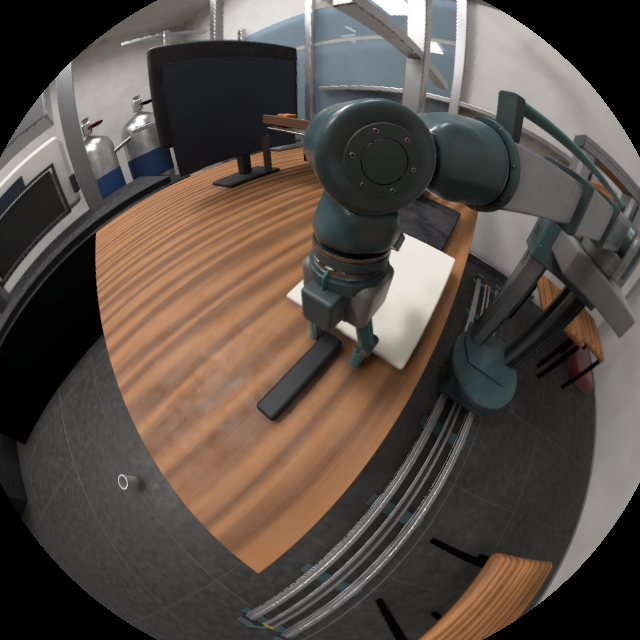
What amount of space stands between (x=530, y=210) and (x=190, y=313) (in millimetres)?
475

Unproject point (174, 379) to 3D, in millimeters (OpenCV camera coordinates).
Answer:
(-211, 86, 257)

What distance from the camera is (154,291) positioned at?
1.197 feet

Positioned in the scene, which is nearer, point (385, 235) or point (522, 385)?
point (385, 235)

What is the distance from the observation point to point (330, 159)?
0.082 metres

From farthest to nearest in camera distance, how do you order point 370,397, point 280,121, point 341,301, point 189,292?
point 280,121
point 189,292
point 370,397
point 341,301

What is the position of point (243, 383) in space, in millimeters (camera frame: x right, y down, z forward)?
(-100, 83, 261)

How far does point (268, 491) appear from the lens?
0.182 meters

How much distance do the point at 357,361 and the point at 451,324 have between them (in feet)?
4.220

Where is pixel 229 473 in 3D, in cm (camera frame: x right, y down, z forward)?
(-10.5, 17.7, 19.1)

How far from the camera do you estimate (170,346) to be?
0.289 metres

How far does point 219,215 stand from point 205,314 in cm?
40.1

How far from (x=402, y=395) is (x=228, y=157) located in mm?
991

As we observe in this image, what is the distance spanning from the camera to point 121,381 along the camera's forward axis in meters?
0.243

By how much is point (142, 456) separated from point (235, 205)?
4.230 ft

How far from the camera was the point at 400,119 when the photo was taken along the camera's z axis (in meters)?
0.065

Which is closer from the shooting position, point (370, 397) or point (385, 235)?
point (385, 235)

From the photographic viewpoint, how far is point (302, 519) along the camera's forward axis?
0.163 meters

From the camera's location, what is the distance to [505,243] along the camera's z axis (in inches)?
53.84

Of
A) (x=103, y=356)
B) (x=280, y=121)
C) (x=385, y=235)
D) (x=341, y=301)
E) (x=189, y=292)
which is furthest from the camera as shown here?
(x=103, y=356)

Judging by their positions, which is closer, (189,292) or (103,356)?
(189,292)

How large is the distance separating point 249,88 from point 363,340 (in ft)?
3.433

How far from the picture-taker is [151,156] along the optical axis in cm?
163.0
